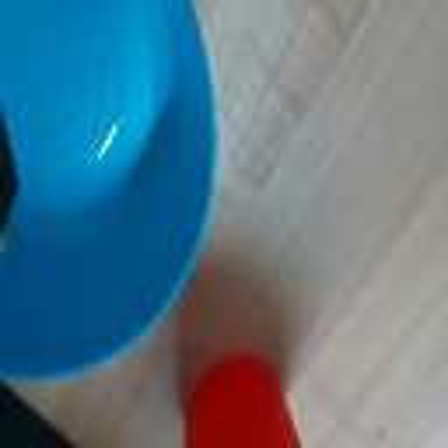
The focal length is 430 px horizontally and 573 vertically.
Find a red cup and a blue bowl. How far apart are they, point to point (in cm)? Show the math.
Red cup: pixel (243, 407), depth ~ 18.8 cm
Blue bowl: pixel (96, 166), depth ~ 17.5 cm
Offset across the image ~ 9.8 cm
Depth offset = 18.8 - 17.5 = 1.3 cm
Distance = sqrt(offset across the image**2 + depth offset**2) = sqrt(9.8**2 + 1.3**2) = 9.9 cm
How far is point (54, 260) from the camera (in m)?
0.171
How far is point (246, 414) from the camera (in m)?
0.186
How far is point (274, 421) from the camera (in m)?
0.185
